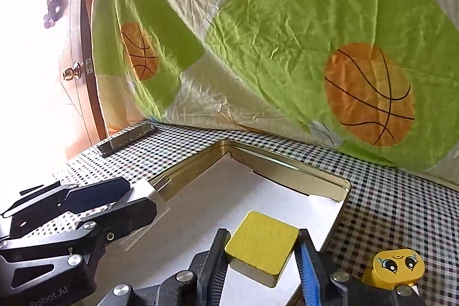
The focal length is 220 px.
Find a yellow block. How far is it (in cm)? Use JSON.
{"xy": [261, 245], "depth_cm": 10.1}
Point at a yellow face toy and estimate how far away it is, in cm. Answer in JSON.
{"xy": [395, 268], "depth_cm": 16.1}
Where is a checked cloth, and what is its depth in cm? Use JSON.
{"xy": [435, 218], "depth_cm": 24.5}
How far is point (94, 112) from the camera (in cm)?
56.4
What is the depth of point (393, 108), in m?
0.28
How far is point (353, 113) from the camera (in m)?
0.31
